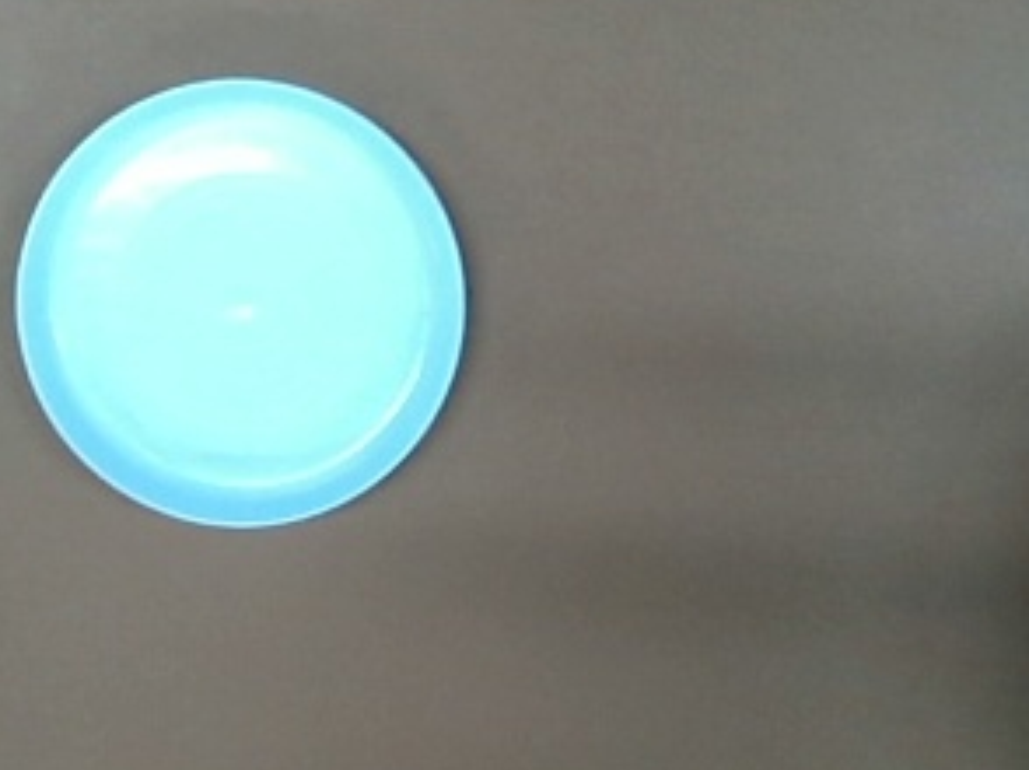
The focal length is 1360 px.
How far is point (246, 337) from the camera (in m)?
0.575
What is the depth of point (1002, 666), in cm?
60.1
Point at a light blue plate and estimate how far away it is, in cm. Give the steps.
Location: (243, 302)
Endpoints: (15, 302), (467, 302)
Apparent size = 467 - 15 = 452 px
Actual size ≈ 18.7 cm
Depth = focal length × actual size / apparent size = 1360 × 18.7 / 452 = 56.3 cm
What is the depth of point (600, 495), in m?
0.591
